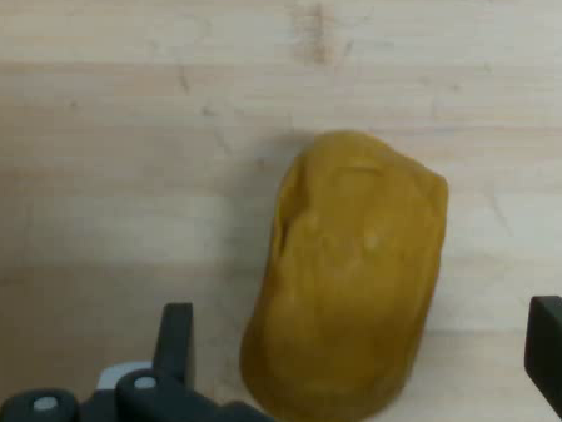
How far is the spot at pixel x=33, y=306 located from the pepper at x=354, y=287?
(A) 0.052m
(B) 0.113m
B
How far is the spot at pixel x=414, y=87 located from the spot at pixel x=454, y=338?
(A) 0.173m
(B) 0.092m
B
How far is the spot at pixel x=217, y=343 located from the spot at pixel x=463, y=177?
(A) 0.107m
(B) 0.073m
A
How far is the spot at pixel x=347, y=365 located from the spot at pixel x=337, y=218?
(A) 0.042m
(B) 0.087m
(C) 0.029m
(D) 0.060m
A
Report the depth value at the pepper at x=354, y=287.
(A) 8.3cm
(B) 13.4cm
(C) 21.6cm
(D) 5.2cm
C
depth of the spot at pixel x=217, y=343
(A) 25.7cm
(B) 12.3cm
A
